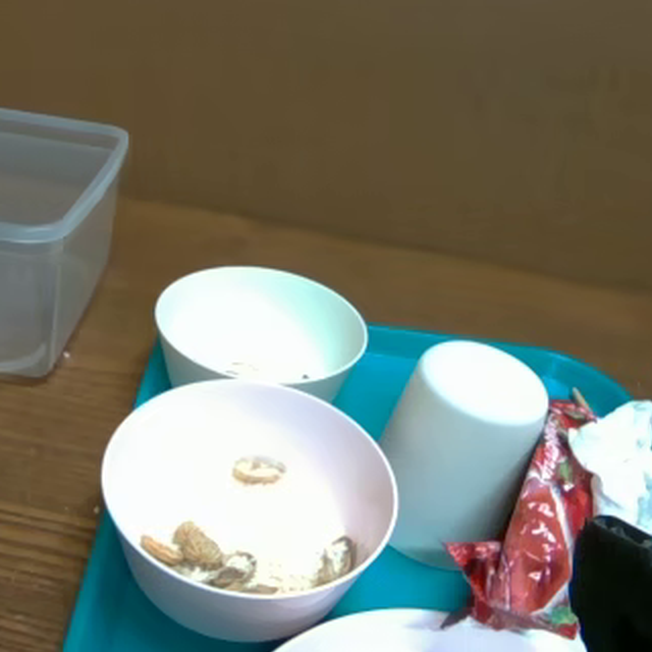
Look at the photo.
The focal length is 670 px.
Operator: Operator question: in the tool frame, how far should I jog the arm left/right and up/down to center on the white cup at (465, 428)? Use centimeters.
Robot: right by 8.6 cm; down by 9.6 cm
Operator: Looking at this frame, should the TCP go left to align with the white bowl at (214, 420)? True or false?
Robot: true
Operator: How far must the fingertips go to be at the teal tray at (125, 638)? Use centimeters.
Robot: 18.7 cm
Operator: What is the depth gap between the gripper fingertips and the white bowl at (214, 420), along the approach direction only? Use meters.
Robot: 0.185 m
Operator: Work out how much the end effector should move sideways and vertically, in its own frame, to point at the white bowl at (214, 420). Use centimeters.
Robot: left by 2.1 cm; down by 11.2 cm
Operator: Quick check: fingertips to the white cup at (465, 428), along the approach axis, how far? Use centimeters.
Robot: 15.6 cm
